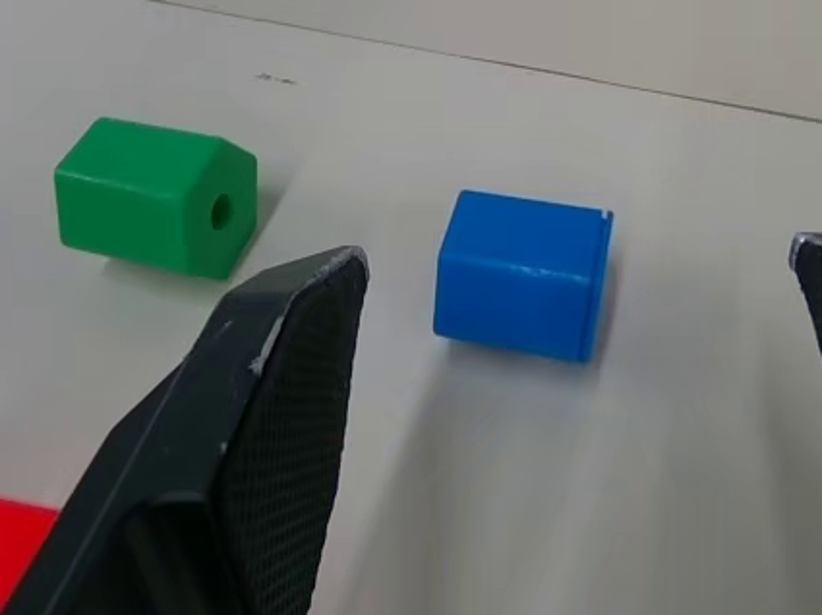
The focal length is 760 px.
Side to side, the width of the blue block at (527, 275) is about 2.9 cm.
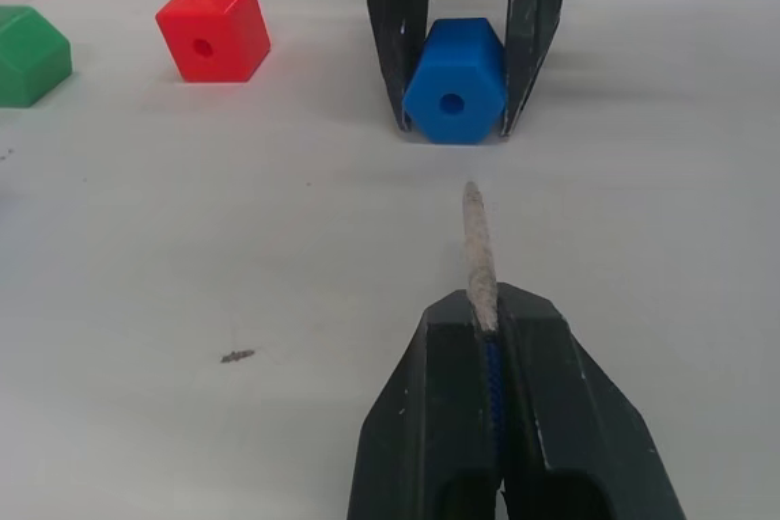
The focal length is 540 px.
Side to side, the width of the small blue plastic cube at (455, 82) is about 2.8 cm.
